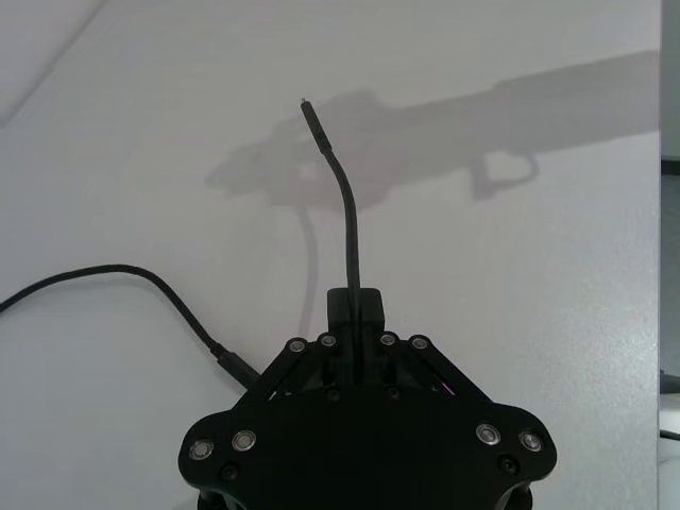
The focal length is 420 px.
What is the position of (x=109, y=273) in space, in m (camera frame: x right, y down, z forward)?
(-0.147, 0.011, 0.266)

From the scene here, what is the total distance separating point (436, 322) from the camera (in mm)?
213

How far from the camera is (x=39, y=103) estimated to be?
1.176ft

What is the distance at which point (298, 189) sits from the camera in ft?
0.88

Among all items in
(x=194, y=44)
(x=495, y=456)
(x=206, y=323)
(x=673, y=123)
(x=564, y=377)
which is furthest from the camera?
(x=673, y=123)

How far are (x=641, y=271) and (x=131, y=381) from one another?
27.7 centimetres

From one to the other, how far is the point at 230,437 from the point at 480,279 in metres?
0.16

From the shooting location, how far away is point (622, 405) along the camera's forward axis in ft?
0.60

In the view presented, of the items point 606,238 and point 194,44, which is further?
point 194,44

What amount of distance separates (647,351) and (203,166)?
278 millimetres

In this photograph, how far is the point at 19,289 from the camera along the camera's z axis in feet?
0.88

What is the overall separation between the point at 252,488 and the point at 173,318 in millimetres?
176

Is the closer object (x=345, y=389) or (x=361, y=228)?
(x=345, y=389)

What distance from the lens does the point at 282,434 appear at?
10.0cm

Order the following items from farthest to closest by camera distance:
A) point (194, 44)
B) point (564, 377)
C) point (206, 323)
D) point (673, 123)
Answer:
point (673, 123) > point (194, 44) > point (206, 323) > point (564, 377)

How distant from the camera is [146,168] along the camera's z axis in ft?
0.98

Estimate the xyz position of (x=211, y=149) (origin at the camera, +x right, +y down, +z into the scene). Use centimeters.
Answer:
(-9.0, -7.6, 29.7)

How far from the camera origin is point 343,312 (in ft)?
0.52

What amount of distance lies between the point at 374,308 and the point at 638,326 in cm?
13.6

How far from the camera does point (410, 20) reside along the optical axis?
1.091ft

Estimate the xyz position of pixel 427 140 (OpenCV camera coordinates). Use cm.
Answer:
(5.7, -7.5, 26.9)

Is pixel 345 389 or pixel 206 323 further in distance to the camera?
pixel 206 323

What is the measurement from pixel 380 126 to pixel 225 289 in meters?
0.15
